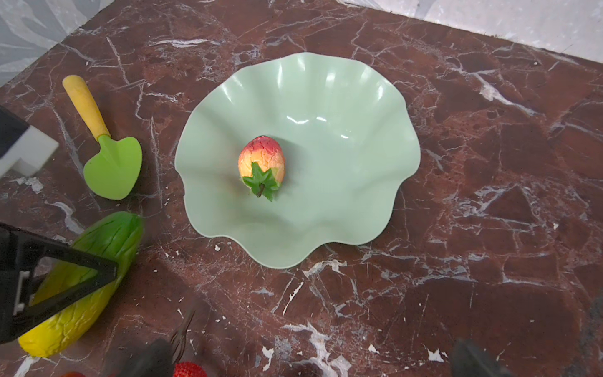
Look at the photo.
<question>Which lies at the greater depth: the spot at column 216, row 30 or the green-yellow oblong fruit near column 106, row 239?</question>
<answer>spot at column 216, row 30</answer>
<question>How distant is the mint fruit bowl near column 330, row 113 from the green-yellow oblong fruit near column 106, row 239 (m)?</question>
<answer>0.254</answer>
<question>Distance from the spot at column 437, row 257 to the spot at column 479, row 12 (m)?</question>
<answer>0.357</answer>
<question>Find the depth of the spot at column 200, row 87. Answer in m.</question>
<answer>0.413</answer>
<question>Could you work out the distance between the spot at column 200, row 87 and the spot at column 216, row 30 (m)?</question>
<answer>0.126</answer>
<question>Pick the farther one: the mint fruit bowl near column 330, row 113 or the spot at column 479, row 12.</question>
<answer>spot at column 479, row 12</answer>
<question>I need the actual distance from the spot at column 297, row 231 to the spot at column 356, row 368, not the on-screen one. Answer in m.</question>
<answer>0.120</answer>
